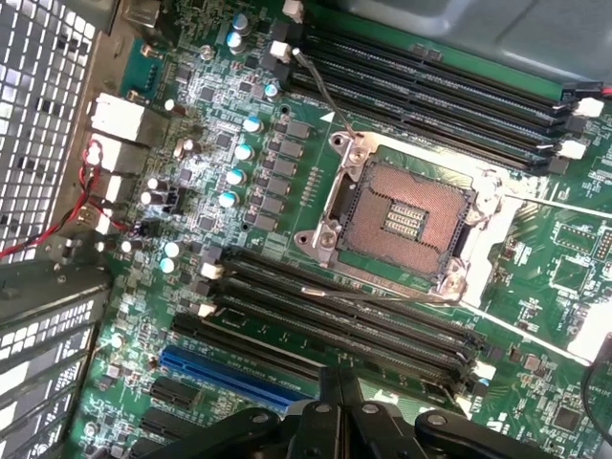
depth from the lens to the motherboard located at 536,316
200 millimetres

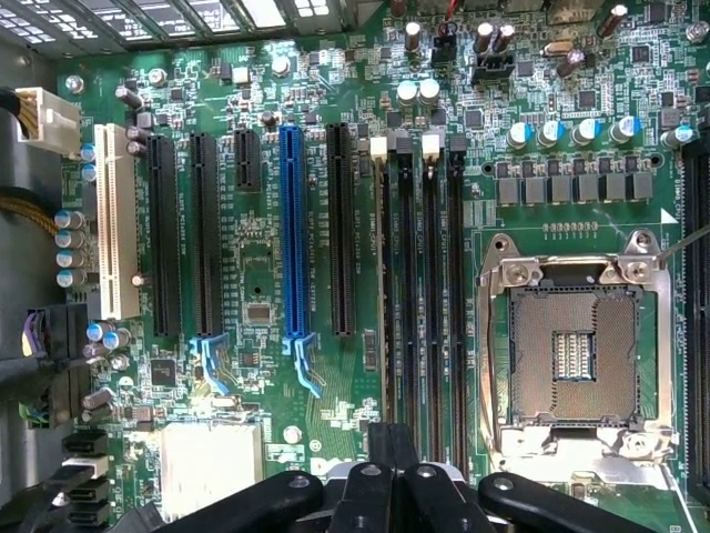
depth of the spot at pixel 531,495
87 millimetres

